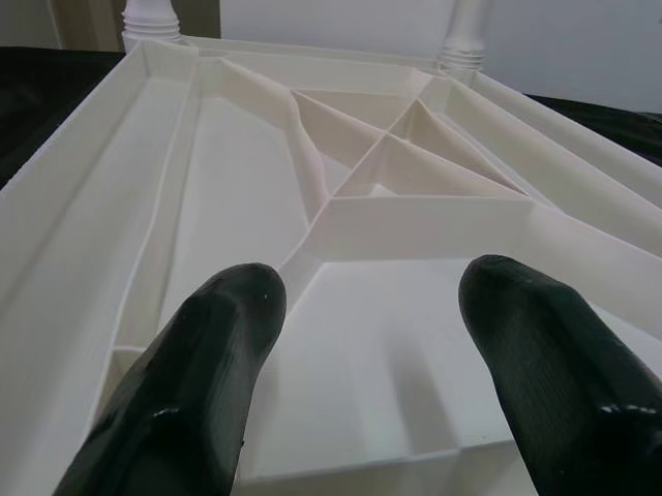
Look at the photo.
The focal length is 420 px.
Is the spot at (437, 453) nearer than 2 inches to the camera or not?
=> No.
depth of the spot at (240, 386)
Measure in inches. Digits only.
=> 3
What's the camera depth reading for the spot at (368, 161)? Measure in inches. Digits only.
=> 9
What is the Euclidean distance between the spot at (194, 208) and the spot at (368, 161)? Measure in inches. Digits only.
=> 4
